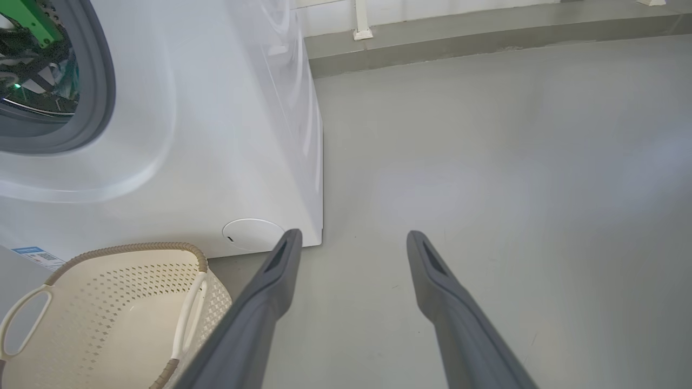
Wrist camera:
Determine whether the surface at [120, 338] is positioned at a distance of less than 1000 millimetres from the camera. Write 1 for yes and 0 for no.
Answer:
1
Is the surface at [190, 183] less than 640 millimetres away from where the picture was taken? Write 1 for yes and 0 for no.
Answer:
1
What is the distance between the surface at [535, 151] and the surface at [320, 121], measured point to point? A rough figure will do.
Answer:
520 millimetres
Can you see whether the surface at [92, 157] or the surface at [605, 250] is farther from the camera?
Answer:
the surface at [605, 250]
